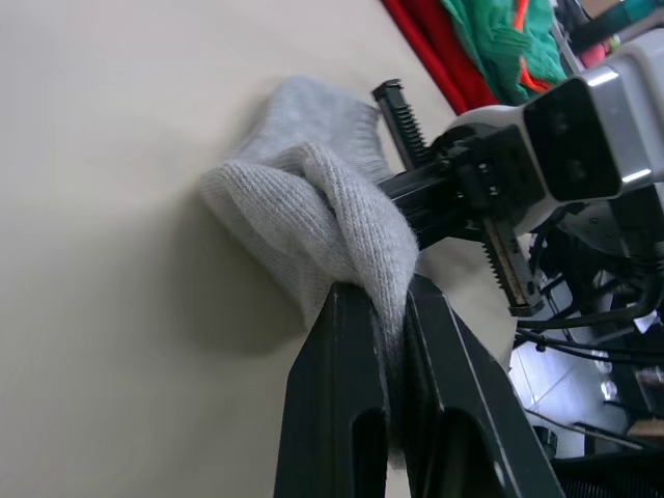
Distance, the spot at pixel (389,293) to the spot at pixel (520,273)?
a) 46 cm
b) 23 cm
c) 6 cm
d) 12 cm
d) 12 cm
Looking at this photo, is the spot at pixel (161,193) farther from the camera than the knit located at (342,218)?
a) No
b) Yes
b) Yes
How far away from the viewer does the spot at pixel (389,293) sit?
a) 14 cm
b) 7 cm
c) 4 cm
b) 7 cm
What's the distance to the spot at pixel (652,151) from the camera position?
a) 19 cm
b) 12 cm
b) 12 cm
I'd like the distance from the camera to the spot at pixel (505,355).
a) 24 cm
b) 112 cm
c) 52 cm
a) 24 cm
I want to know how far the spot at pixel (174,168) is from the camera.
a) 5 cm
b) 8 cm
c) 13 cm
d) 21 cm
c) 13 cm
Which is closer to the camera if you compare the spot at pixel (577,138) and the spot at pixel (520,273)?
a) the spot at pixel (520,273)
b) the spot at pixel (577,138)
b) the spot at pixel (577,138)
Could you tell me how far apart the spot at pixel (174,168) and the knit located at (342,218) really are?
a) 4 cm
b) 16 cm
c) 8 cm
c) 8 cm
